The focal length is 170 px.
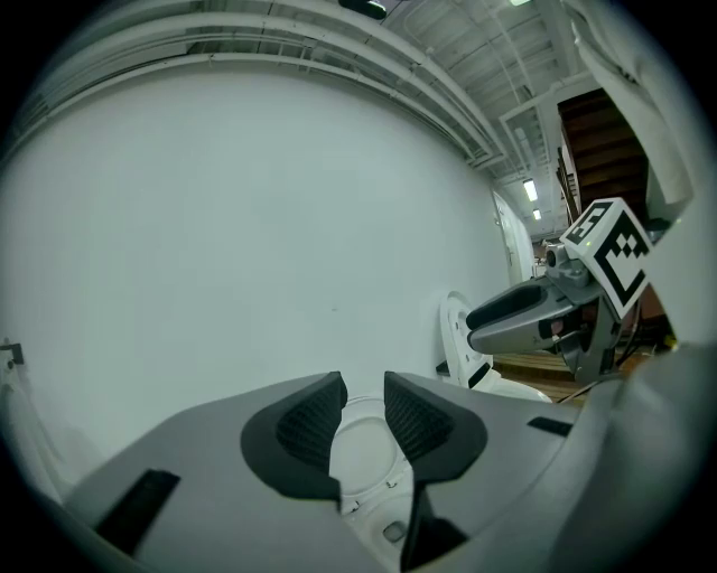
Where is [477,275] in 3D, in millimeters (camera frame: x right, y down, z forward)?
(1083, -114, 1401)

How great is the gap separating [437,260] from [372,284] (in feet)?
1.84

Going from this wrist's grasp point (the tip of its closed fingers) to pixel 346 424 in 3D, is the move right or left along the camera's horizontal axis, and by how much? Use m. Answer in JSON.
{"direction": "left", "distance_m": 0.049}

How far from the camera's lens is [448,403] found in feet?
0.19

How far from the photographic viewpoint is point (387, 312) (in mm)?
783

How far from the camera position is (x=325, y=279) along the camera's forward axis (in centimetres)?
64.3

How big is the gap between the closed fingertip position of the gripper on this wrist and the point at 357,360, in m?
0.62

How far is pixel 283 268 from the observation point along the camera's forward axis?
56.5 centimetres

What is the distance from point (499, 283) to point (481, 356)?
4.737 feet

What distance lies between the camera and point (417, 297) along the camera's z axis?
90.6 centimetres

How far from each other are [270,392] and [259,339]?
1.720ft

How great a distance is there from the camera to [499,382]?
836 millimetres

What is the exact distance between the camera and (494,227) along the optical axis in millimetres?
1982

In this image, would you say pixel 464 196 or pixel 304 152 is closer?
pixel 304 152

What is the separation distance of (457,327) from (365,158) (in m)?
1.09

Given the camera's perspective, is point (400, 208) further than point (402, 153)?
No

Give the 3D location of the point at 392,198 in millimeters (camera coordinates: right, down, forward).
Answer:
(177, -512, 894)

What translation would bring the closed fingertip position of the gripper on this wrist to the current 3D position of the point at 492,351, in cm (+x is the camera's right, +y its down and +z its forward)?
(11.5, 0.7, 2.0)

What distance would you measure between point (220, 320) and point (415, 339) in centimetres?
86.7

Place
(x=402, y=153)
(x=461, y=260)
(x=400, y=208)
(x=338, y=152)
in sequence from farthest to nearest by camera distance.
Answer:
1. (x=461, y=260)
2. (x=402, y=153)
3. (x=400, y=208)
4. (x=338, y=152)

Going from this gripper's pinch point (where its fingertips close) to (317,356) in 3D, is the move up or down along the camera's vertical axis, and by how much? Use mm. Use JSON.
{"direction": "down", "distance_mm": 202}

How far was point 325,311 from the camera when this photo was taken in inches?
24.78

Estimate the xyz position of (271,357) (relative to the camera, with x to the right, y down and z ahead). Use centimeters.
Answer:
(-30.4, 23.6, 50.9)

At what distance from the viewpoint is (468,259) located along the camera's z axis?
1324mm

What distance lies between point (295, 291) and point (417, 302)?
0.63m

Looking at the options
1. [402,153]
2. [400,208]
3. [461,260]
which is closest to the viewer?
[400,208]

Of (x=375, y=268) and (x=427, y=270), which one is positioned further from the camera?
(x=427, y=270)
